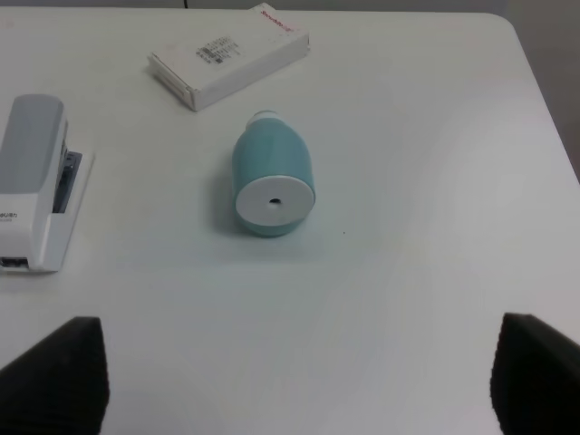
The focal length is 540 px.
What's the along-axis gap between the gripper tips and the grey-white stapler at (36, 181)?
approx. 273 millimetres

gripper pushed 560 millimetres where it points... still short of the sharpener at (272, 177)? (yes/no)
no

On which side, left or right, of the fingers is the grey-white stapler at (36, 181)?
left

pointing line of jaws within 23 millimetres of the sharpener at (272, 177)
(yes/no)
no

